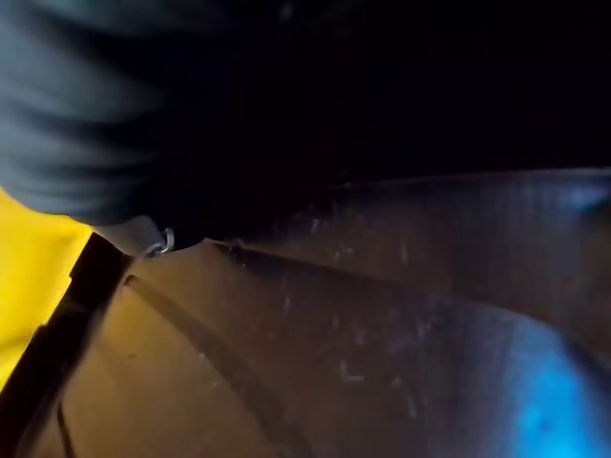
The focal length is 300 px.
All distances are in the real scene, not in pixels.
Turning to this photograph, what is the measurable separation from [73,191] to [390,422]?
116 mm

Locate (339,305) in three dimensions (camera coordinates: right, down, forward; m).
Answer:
(0.015, 0.019, 0.093)

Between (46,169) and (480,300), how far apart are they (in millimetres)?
108

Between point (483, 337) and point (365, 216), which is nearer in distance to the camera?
point (483, 337)

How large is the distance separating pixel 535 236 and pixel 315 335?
0.062m

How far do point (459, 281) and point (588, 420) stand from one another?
0.043 m

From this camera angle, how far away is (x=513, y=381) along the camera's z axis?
6.2 centimetres

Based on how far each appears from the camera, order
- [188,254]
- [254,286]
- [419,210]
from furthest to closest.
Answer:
[188,254] > [254,286] > [419,210]

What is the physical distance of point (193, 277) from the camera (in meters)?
0.148

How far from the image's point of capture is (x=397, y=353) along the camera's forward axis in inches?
4.09

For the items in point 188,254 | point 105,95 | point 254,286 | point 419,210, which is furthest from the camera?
point 188,254

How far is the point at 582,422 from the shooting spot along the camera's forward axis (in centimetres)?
6.9

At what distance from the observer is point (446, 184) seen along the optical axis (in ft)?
0.270

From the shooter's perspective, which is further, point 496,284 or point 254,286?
point 254,286

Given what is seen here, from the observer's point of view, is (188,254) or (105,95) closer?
(105,95)

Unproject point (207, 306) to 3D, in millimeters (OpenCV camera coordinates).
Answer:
(-38, 29, 136)

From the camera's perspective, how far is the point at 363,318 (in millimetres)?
87

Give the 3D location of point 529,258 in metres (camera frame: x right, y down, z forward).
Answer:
(0.052, 0.003, 0.066)

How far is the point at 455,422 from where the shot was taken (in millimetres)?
87

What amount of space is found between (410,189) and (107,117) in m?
0.079

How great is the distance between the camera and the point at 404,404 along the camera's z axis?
97 mm

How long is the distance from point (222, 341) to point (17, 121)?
0.092 metres

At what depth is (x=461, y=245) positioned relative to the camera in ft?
0.249
